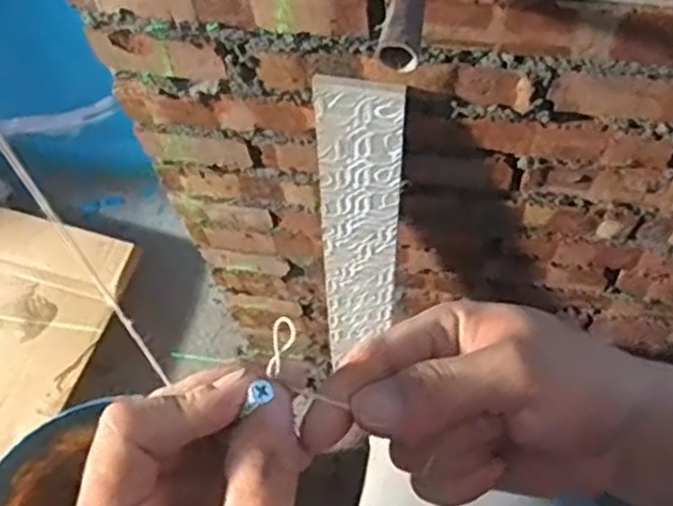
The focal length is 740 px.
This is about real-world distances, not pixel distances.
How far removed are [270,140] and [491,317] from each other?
0.363 m

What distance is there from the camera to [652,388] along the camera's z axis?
304 mm

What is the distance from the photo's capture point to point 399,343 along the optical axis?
0.304 metres

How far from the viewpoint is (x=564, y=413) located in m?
0.288

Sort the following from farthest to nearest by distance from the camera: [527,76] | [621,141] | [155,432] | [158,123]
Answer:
[158,123], [621,141], [527,76], [155,432]

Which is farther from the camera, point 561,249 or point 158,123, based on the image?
point 561,249

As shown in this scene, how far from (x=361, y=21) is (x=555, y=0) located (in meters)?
0.125

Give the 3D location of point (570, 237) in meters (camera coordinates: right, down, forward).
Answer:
(0.224, -0.016, 0.697)

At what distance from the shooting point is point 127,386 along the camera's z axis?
1295mm

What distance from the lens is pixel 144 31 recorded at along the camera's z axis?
52.7 cm

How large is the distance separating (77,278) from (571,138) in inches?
36.49

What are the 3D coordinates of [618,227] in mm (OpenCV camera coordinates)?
(256, -24, 659)

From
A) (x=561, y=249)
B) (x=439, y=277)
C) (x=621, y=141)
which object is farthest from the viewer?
(x=439, y=277)

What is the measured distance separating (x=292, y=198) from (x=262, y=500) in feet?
1.571

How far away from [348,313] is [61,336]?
60.9cm

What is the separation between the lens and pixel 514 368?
282mm

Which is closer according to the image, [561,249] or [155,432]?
[155,432]

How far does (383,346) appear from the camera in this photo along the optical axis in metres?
0.301

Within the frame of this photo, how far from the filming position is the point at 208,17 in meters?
0.503

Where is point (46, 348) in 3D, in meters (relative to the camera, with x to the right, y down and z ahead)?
(-0.456, 0.145, 1.208)

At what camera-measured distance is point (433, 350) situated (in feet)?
1.010

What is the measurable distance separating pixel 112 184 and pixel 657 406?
120.1cm
